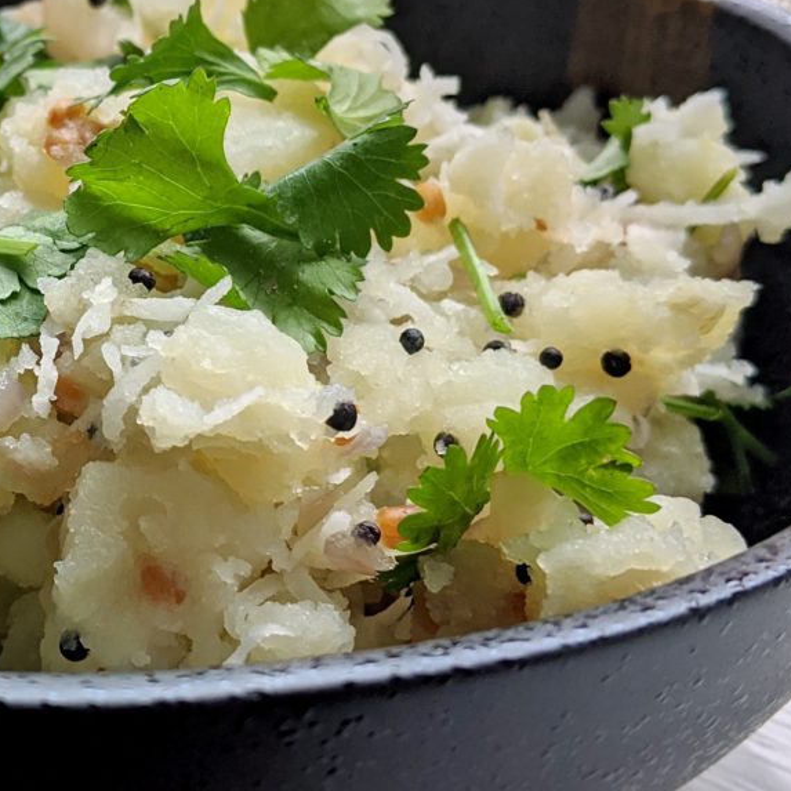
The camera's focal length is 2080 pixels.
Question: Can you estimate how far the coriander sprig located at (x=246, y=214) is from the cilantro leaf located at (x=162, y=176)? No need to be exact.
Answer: 9 millimeters

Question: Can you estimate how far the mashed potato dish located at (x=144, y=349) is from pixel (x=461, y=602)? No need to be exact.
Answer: 36 millimeters

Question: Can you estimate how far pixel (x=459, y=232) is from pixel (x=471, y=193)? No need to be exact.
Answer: 5 millimeters

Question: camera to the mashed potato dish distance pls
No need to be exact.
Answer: 186 millimeters

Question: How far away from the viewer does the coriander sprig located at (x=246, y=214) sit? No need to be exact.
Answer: 197 millimeters

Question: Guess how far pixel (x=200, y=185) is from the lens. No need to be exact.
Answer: 197 millimeters

